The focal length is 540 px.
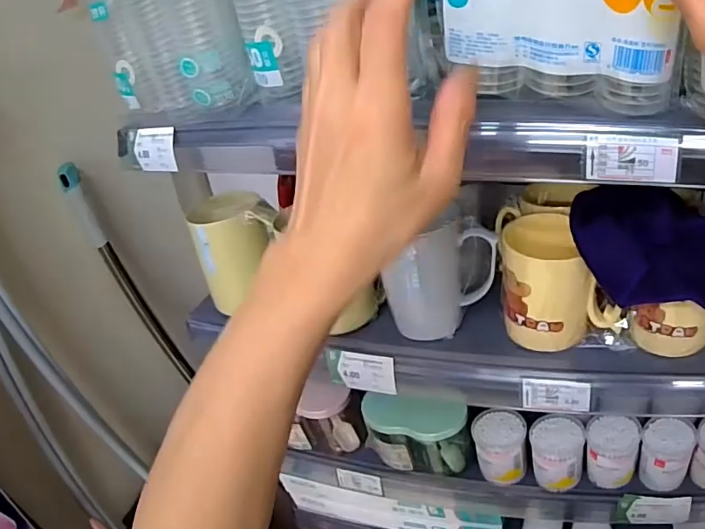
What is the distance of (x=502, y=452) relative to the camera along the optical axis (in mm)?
536

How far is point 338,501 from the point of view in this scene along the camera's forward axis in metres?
0.739

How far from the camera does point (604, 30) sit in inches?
10.17

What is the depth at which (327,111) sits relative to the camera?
8.95 inches

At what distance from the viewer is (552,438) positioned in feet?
1.683

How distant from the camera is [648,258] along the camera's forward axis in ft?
1.162

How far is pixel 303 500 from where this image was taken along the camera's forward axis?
76.7cm

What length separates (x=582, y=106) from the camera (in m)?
0.323

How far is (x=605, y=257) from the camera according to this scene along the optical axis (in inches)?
14.66

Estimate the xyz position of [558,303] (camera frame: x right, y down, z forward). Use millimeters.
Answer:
(168, 34, 420)

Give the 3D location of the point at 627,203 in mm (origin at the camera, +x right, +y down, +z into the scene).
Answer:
(209, -45, 371)

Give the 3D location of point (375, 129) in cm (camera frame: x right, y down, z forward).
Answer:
(0.8, -5.4, 21.6)
